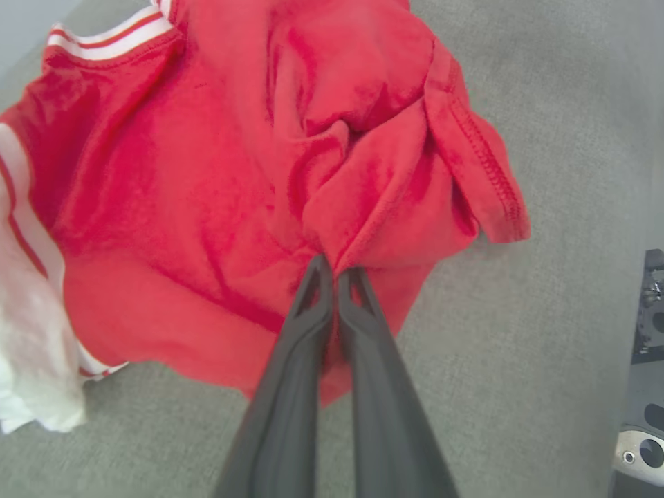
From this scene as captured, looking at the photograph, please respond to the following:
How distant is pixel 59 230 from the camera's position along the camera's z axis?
0.572 ft

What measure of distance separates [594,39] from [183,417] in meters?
0.38

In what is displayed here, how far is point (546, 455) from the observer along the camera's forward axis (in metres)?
0.16

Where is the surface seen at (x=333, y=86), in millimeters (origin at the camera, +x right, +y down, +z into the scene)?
(0, -74, 153)

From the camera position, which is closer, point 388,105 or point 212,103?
point 388,105

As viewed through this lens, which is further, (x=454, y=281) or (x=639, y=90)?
(x=639, y=90)

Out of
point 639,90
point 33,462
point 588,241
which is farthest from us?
point 639,90

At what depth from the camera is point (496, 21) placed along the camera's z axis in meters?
0.25

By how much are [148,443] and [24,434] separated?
58 millimetres

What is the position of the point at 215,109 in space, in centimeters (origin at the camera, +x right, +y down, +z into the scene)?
(-6.7, -8.0, 19.6)

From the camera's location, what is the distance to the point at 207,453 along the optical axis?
0.15 m

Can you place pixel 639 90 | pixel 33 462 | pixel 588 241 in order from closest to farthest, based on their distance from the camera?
pixel 33 462, pixel 588 241, pixel 639 90

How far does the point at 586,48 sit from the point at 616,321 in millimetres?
215

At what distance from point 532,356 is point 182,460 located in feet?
0.57

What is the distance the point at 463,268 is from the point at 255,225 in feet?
0.37

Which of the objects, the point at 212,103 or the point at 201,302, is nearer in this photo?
the point at 201,302

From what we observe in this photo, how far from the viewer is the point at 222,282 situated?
166mm

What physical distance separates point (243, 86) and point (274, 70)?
1.7cm

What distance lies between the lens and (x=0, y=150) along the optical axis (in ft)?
0.50

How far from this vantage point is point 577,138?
21.4 cm

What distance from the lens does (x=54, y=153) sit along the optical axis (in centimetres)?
17.6

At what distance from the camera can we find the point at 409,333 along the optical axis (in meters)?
0.17

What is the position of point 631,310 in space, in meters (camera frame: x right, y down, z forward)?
(0.167, 0.035, 0.177)
